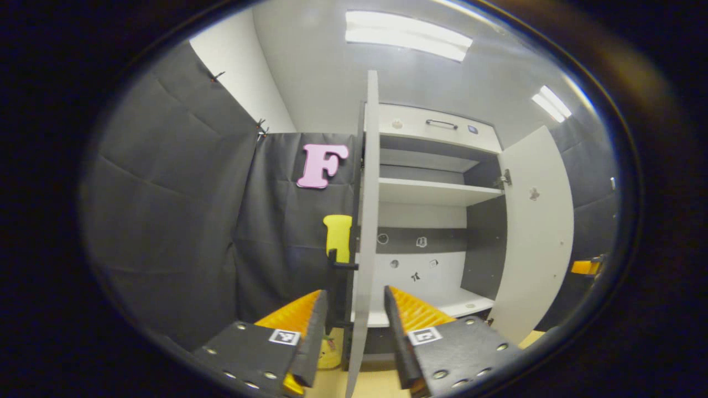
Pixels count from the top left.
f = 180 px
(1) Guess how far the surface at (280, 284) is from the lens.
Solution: 65 cm.
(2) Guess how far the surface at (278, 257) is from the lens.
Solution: 68 cm.
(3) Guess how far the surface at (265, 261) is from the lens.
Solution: 67 cm.
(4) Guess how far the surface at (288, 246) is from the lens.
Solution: 69 cm.
